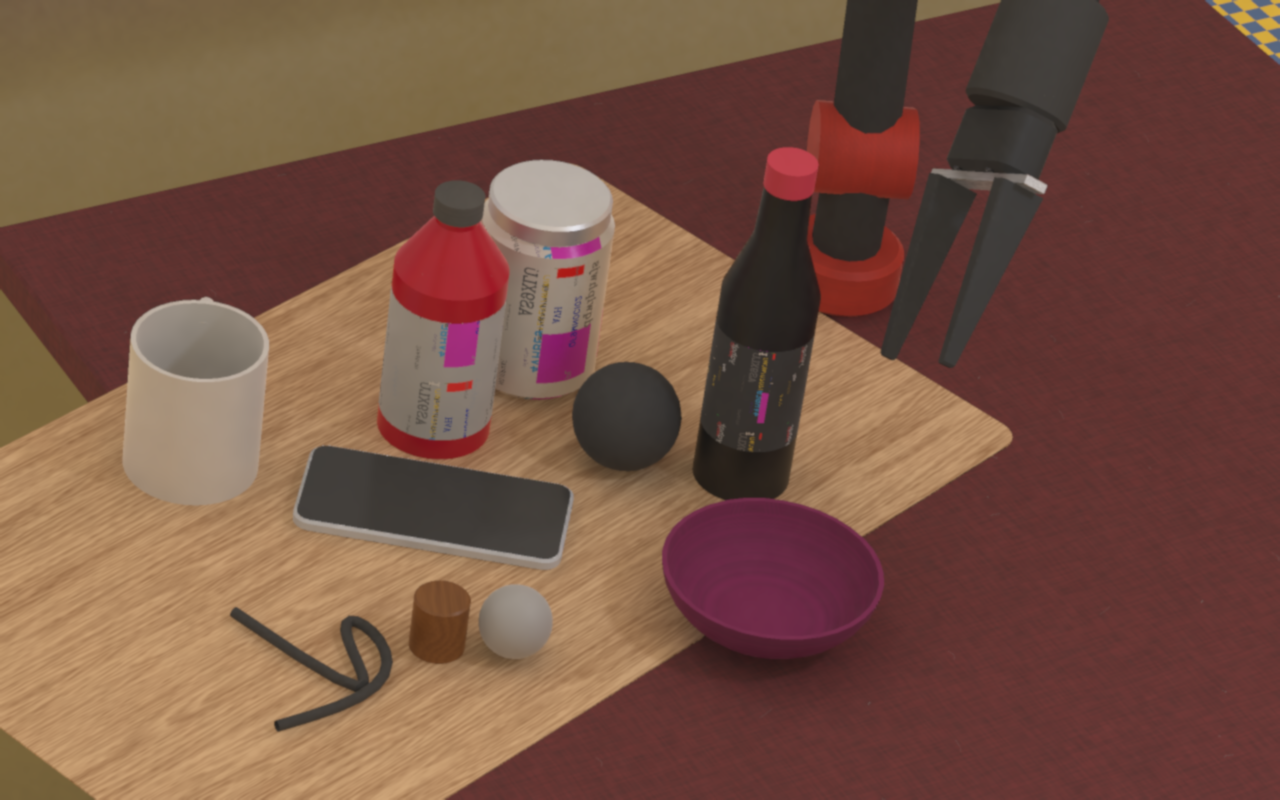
Pixel (1224, 414) and the bottle seen at (762, 343) are 0.4 meters apart.
The ball seen at (626, 416) and the mug seen at (195, 402) are 0.3 meters apart.
Pixel (884, 162) and pixel (781, 640) are 0.4 meters apart.
Pixel (419, 608) and pixel (875, 35) are 0.5 meters apart.
Pixel (1040, 237) and pixel (807, 4) are 0.4 meters apart.
In this image, the depth of the ball seen at (626, 416) is roughly 2.8 meters.
Pixel (781, 640) has a depth from the camera of 2.7 meters.
The camera sees the bottle seen at (762, 343) at a depth of 2.8 meters.
